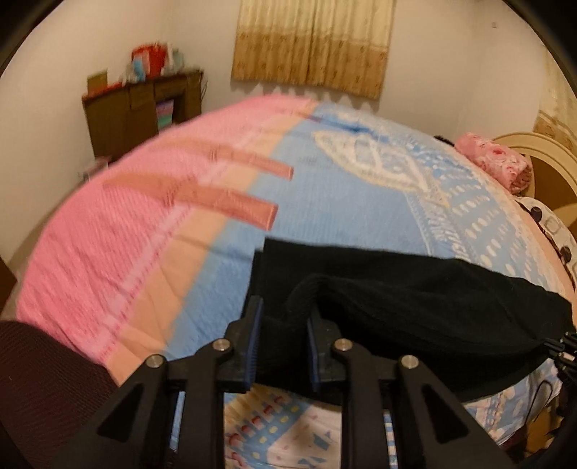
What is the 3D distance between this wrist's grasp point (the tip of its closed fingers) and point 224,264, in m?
0.090

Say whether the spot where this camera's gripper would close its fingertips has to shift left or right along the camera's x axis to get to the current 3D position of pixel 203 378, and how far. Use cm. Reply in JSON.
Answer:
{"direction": "left", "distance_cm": 2.4}

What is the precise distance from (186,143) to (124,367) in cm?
35.0

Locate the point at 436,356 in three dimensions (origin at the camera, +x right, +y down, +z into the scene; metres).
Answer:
(0.116, 0.083, 0.119)

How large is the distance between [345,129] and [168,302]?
0.699 metres

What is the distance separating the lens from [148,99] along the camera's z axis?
116.0 cm

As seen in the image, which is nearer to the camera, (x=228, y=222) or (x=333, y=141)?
(x=228, y=222)

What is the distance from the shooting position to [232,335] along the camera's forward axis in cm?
8.0

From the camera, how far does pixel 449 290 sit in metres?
0.172

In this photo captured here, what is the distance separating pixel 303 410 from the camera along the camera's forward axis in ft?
0.439

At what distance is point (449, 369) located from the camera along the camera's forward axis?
0.117 m

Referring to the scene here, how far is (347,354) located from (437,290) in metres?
0.164

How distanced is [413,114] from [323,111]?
166.4 centimetres

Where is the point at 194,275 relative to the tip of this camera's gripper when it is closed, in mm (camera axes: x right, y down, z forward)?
(-79, -8, 57)

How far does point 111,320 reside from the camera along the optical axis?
0.143 metres

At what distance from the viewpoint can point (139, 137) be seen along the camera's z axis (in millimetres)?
1259

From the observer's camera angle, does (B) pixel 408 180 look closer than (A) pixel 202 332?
No

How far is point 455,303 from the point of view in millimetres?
156

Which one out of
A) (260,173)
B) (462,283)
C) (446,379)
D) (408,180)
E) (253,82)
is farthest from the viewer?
(253,82)

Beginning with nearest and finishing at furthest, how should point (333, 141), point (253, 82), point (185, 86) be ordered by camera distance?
point (333, 141)
point (185, 86)
point (253, 82)

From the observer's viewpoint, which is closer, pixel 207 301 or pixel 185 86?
pixel 207 301

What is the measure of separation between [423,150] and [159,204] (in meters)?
0.906

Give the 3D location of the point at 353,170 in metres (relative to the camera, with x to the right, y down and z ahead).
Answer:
(0.138, -0.144, 0.387)

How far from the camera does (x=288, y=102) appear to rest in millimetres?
876

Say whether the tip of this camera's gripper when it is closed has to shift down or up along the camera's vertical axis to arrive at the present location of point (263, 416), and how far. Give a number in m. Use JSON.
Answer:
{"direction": "down", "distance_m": 0.091}

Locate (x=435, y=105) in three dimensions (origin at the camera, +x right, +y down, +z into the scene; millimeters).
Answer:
(1610, -1471, 1524)

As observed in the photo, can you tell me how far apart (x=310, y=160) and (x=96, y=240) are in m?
0.362
